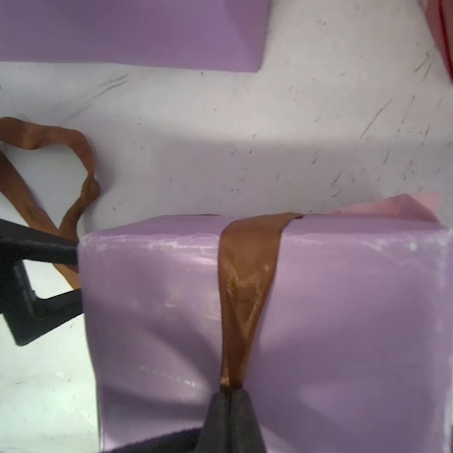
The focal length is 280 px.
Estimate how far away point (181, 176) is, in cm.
18.4
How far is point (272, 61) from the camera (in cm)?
16.2
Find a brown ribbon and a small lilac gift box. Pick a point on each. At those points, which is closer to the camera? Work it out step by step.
Brown ribbon: pixel (20, 133), depth: about 21.4 cm
Small lilac gift box: pixel (348, 379), depth: about 8.8 cm
Depths: 8.8 < 21.4
Closer: small lilac gift box
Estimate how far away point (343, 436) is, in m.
0.09
